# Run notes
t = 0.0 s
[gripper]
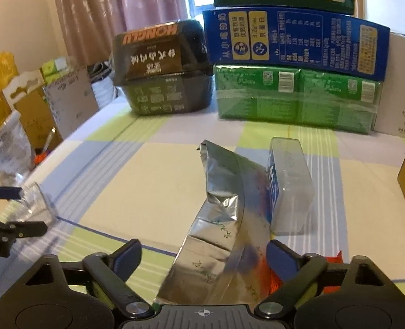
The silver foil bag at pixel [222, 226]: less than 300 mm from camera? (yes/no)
Yes
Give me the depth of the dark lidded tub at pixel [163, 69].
346 mm
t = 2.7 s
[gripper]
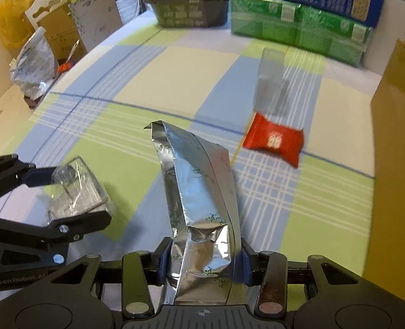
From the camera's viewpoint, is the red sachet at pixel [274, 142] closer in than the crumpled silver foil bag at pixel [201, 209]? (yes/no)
No
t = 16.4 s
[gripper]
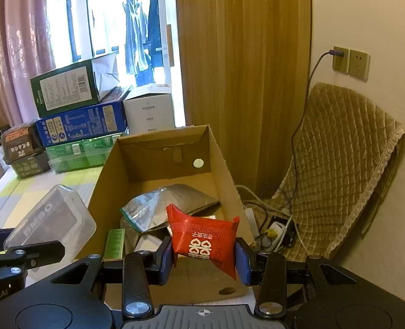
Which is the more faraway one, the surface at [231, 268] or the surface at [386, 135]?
The surface at [386, 135]
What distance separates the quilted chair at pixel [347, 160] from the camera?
557 mm
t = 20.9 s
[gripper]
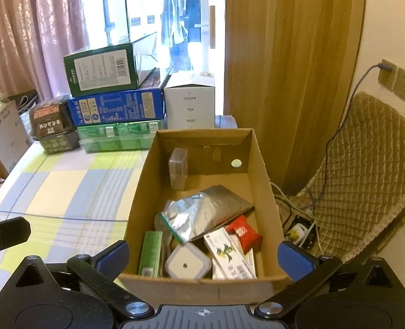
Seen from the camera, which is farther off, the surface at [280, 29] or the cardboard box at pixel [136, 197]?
The surface at [280, 29]
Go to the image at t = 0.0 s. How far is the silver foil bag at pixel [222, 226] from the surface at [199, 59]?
295 mm
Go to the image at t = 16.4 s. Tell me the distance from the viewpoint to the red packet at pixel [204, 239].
121 mm
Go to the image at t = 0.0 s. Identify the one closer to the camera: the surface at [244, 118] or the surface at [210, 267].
The surface at [210, 267]
